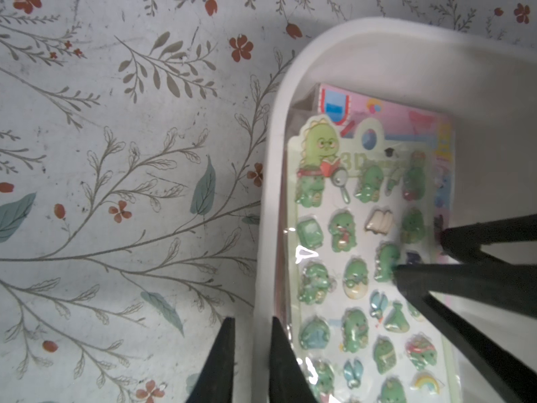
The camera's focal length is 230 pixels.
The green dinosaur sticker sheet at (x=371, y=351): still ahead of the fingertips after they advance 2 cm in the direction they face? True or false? False
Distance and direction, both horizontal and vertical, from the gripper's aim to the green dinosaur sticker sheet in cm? It needs 6.2 cm to the right and 2.8 cm down.
